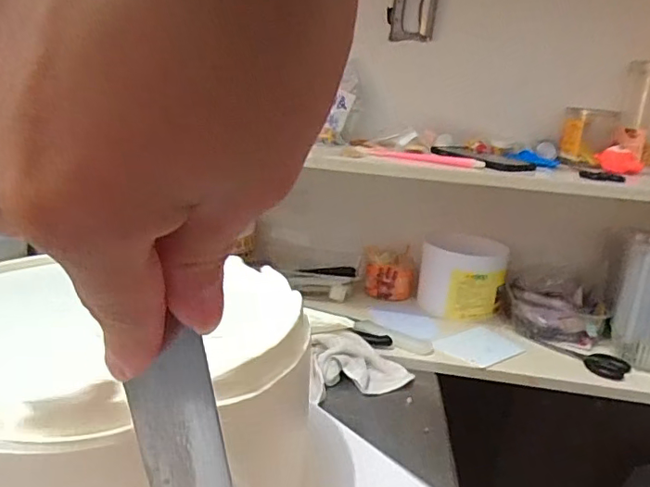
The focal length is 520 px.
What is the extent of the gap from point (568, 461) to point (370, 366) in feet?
2.24

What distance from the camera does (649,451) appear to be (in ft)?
3.49

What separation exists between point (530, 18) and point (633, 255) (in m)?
0.43

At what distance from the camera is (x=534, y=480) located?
112.1cm

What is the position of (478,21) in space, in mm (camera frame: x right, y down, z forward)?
(249, -355, 824)

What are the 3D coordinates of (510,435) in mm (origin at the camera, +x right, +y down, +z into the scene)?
(397, 409, 1092)

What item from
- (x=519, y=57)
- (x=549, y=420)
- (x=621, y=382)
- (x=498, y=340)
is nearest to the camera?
(x=621, y=382)

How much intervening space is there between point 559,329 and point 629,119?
35.0cm

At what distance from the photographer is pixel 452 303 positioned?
2.795 ft

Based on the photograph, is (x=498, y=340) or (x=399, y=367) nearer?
(x=399, y=367)

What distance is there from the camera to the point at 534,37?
35.15 inches

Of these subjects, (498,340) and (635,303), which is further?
(498,340)

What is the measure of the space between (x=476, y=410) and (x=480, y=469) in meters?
0.16

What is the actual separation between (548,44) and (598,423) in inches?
29.98

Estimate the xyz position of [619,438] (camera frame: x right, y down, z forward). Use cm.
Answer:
(61.8, 40.7, 106.4)

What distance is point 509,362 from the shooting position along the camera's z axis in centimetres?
72.9

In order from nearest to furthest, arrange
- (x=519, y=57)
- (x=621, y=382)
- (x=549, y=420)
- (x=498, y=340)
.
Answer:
(x=621, y=382)
(x=498, y=340)
(x=519, y=57)
(x=549, y=420)

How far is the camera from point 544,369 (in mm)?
718

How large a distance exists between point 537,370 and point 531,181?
26.3cm

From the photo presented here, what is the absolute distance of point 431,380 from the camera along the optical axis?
722 mm

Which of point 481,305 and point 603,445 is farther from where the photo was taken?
point 603,445

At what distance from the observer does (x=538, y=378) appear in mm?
700

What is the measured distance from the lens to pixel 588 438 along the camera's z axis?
107.4cm
